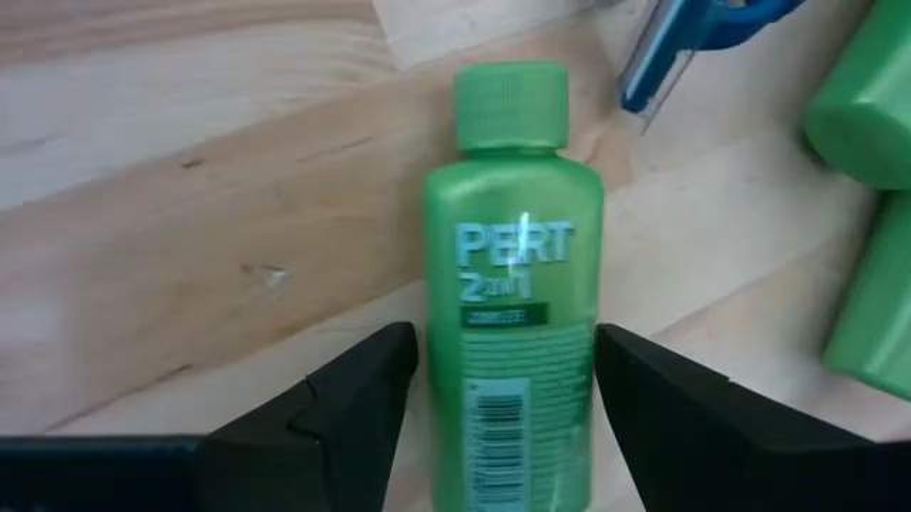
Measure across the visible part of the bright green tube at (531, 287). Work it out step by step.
Physical span ≈ 3.1 cm
Edges: (429, 287), (597, 287)
Span in the image = 597 − 429 = 168 px
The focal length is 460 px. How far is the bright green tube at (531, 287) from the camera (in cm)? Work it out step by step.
Distance = focal length × physical span / span in the image = 460 × 3.1 / 168 = 8.5 cm
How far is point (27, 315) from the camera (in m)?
0.081
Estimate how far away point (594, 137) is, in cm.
10.3
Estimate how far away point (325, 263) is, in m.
0.092
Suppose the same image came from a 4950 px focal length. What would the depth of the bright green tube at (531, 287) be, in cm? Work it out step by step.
Distance = focal length × physical span / span in the image = 4950 × 3.1 / 168 = 91.3 cm
